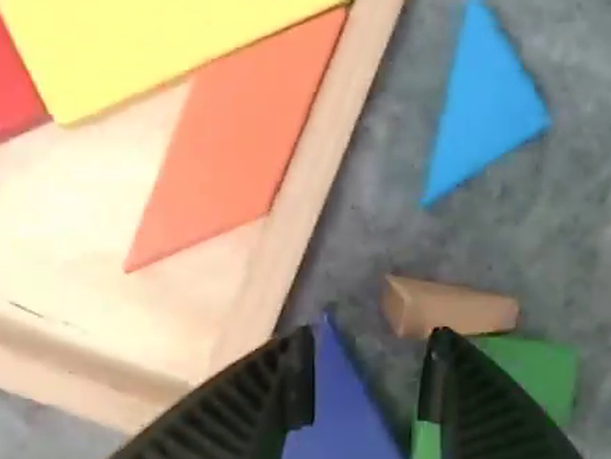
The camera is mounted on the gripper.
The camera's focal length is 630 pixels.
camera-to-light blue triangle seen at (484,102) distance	6 inches.
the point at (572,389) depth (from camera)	6 inches.
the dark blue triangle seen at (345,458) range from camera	6 inches.
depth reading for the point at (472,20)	6 inches.
